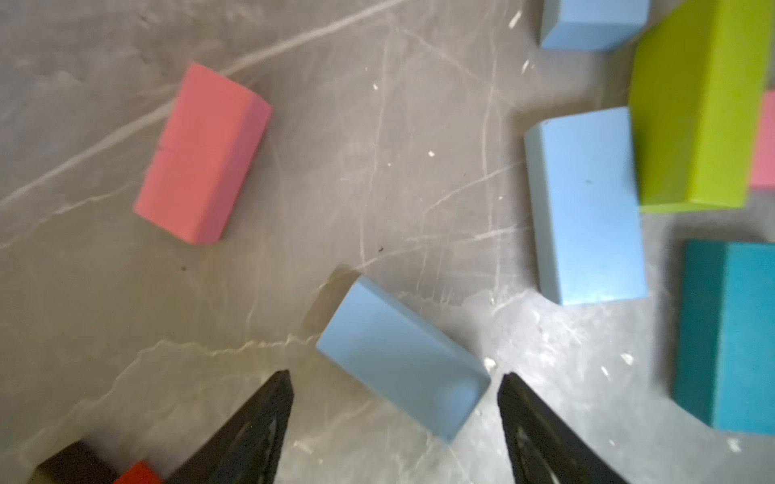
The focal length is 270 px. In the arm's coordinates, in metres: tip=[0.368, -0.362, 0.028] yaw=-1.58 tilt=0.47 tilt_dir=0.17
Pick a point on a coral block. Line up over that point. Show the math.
Coral block: pixel (200, 154)
Going straight down, the gripper lands at: (390, 384)
Offset right in the picture ≈ -0.071 m
Offset up in the picture ≈ 0.077 m
Picture right, in the arm's axes = (cos(yaw), sin(yaw)) = (cos(-1.58), sin(-1.58)) = (-0.009, -1.000)
Picture up, in the arm's axes = (-sin(yaw), cos(yaw)) = (1.000, -0.009)
Move = offset right · picture right + offset up · picture up = -0.071 · (-0.009, -1.000) + 0.077 · (1.000, -0.009) = (0.078, 0.070) m
New position = tip + move = (0.368, -0.362) + (0.078, 0.070) = (0.446, -0.292) m
Distance to move = √(0.078² + 0.070²) = 0.105 m
Lined up already (within 0.02 m)? 0.105 ≥ 0.02, so no
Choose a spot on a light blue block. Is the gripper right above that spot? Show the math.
Light blue block: pixel (402, 355)
Going straight down, the gripper lands at: (390, 384)
Offset right in the picture ≈ 0.004 m
Offset up in the picture ≈ 0.009 m
Picture right, in the arm's axes = (cos(yaw), sin(yaw)) = (cos(-1.58), sin(-1.58)) = (-0.009, -1.000)
Picture up, in the arm's axes = (-sin(yaw), cos(yaw)) = (1.000, -0.009)
Move = offset right · picture right + offset up · picture up = 0.004 · (-0.009, -1.000) + 0.009 · (1.000, -0.009) = (0.009, -0.004) m
New position = tip + move = (0.368, -0.362) + (0.009, -0.004) = (0.377, -0.366) m
Distance to move = √(0.009² + (-0.004)²) = 0.010 m
Lined up (within 0.02 m)? 0.010 < 0.02, so yes
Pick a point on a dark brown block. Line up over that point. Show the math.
Dark brown block: pixel (75, 464)
Going straight down, the gripper lands at: (390, 384)
Offset right in the picture ≈ -0.142 m
Offset up in the picture ≈ -0.046 m
Picture right, in the arm's axes = (cos(yaw), sin(yaw)) = (cos(-1.58), sin(-1.58)) = (-0.009, -1.000)
Picture up, in the arm's axes = (-sin(yaw), cos(yaw)) = (1.000, -0.009)
Move = offset right · picture right + offset up · picture up = -0.142 · (-0.009, -1.000) + (-0.046) · (1.000, -0.009) = (-0.045, 0.142) m
New position = tip + move = (0.368, -0.362) + (-0.045, 0.142) = (0.323, -0.220) m
Distance to move = √((-0.045)² + 0.142²) = 0.149 m
Lined up already (within 0.02 m)? 0.149 ≥ 0.02, so no
